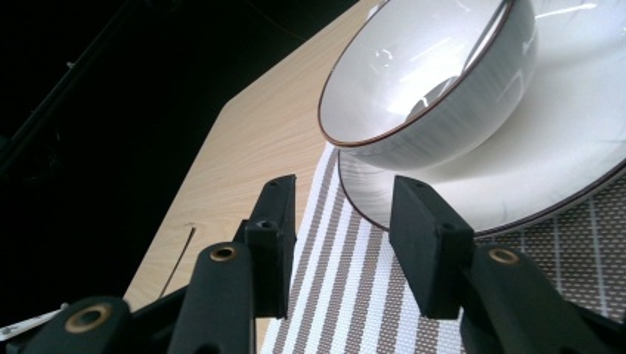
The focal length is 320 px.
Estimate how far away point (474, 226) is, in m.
0.15
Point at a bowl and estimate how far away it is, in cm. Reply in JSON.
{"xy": [431, 75], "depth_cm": 20.0}
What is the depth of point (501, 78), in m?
0.12
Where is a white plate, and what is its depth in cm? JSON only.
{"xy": [552, 155], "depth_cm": 14.7}
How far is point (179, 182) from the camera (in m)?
1.30
